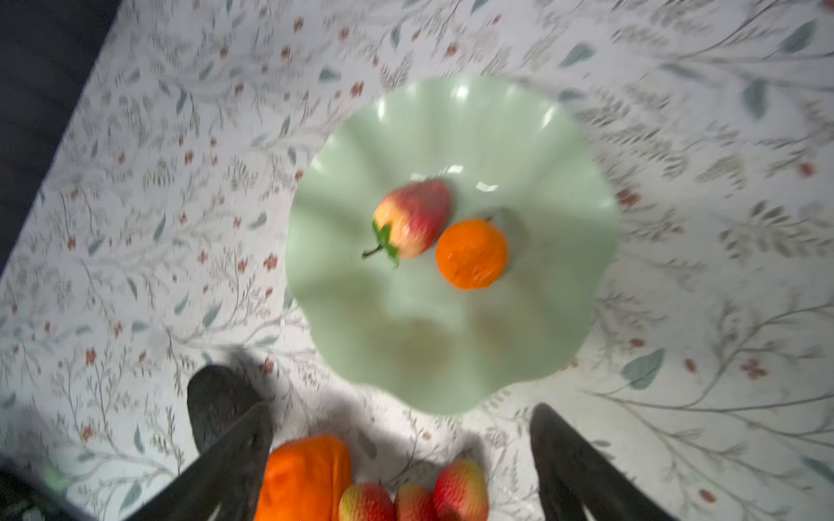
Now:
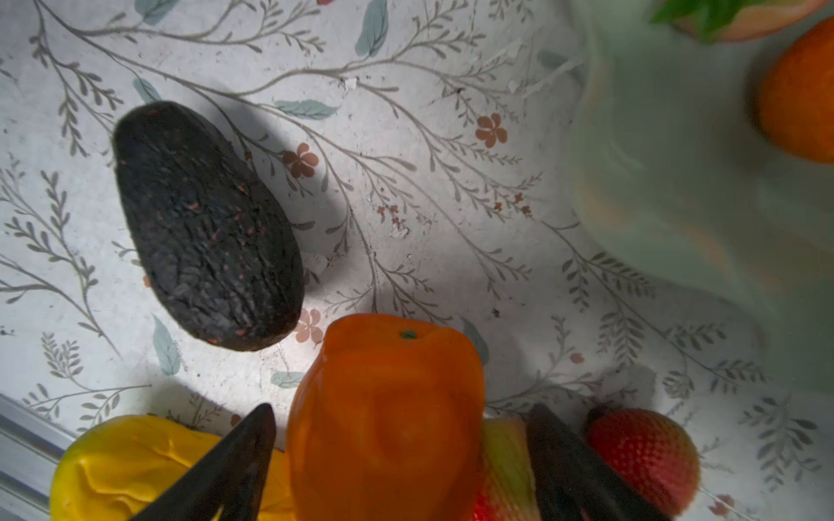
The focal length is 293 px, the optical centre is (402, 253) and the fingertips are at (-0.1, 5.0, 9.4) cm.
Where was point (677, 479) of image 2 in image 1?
[457, 498]
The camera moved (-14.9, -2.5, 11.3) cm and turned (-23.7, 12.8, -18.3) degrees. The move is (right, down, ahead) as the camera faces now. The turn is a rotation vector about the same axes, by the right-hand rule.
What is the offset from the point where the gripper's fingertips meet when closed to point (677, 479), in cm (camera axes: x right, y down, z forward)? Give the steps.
Same point in image 1: (457, 498)
Lens distortion: small
Without the rotation = (457, 498) rotated by (23.7, -12.8, 18.3) degrees = (340, 335)
Parallax in x = 340 - 677 = -337 px
Pixels from centre = 340 - 402 = -62 px
Depth = (focal length · move right - pixels from centre · move ahead) / parallax = (293 · (-14.9) - (-62) · 11.3) / (-337) = (-4365.7 - (-700.6)) / (-337) = -3665.1 / (-337) = 10.9 cm
Right of the camera ≈ 10.3 cm
Down from the camera ≈ 7.9 cm
Offset = (right, down, depth) - fingertips = (10.3, 7.9, 10.9) - (-0.1, 5.0, 9.4) = (10.4, 2.9, 1.5) cm
Would the fingertips close on that exact spot? no
